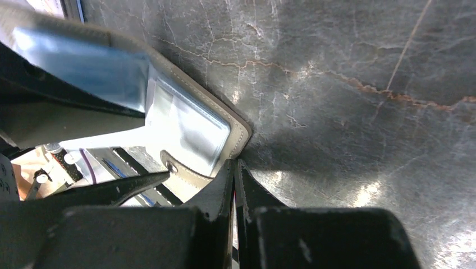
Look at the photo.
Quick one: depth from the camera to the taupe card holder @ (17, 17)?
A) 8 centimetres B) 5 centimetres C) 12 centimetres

C)

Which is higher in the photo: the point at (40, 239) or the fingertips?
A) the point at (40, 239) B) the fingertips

B)

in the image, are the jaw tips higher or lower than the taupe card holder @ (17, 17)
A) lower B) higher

A)

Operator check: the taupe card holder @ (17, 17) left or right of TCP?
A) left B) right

A)

